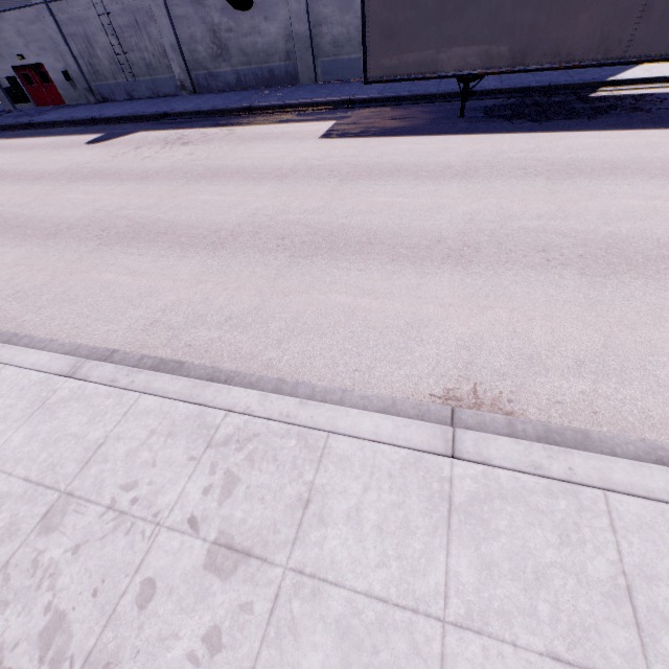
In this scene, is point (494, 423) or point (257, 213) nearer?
point (494, 423)

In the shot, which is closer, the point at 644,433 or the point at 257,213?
the point at 644,433

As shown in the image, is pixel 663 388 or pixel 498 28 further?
pixel 498 28

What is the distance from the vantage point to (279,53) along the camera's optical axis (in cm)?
1828

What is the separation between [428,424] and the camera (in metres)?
3.48

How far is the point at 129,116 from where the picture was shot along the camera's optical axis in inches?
719

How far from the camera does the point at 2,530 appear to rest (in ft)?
10.6

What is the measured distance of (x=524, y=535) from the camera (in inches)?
108

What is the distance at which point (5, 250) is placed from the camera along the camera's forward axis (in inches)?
330

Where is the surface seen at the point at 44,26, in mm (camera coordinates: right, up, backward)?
(-17872, 18967, -20609)

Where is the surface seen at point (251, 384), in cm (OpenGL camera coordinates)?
(-109, -65, -441)

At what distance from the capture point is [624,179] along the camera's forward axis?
7.35m

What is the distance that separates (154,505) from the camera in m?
3.24

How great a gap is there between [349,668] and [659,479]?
2.95 meters

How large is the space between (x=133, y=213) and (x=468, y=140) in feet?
32.7

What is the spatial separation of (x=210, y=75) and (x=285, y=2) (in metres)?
6.06

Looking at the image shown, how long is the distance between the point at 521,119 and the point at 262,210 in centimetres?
928

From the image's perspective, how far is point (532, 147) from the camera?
30.2 ft

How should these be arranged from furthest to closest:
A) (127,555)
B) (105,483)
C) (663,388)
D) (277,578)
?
(663,388) > (105,483) > (127,555) > (277,578)

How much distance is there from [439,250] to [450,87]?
40.8 ft

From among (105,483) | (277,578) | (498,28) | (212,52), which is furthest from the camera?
(212,52)

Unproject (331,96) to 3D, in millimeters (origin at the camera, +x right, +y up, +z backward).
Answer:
(-122, 11120, -15641)

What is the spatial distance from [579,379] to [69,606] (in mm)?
5506
